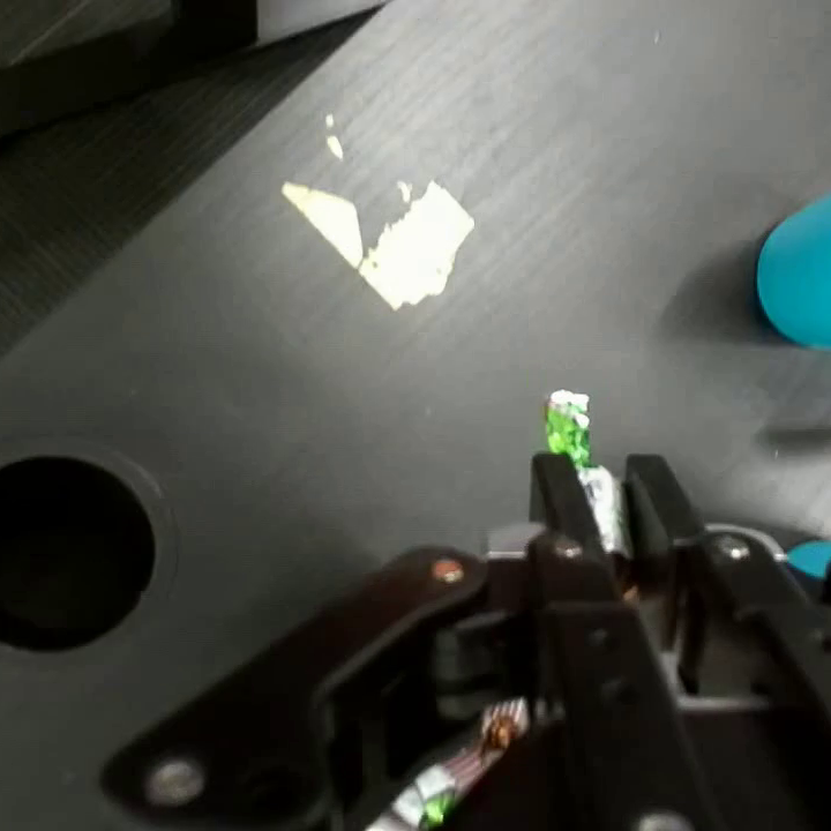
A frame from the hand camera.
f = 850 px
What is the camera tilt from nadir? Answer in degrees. 12 deg
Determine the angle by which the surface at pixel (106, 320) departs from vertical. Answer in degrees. 90 deg
